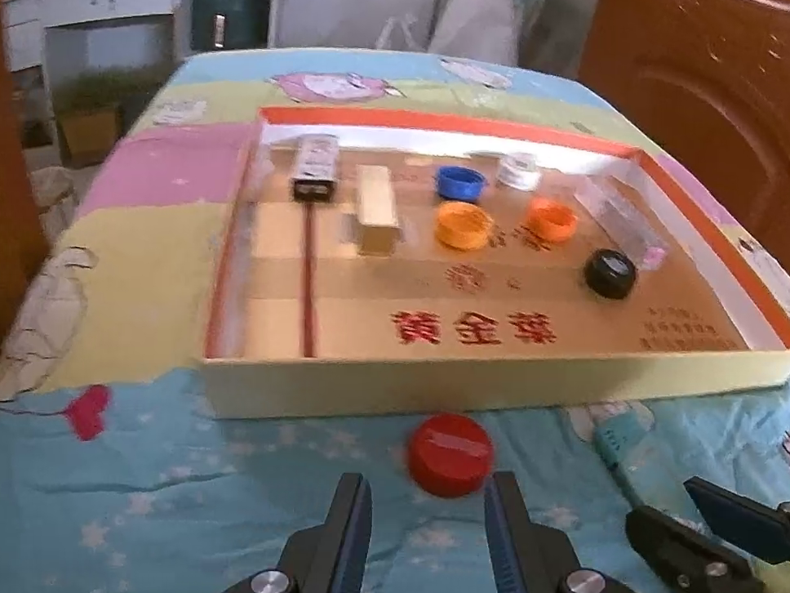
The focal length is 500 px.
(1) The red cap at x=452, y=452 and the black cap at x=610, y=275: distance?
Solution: ~144mm
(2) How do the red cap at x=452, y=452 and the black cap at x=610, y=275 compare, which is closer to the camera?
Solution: the red cap
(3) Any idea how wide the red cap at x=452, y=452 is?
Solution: ~30mm
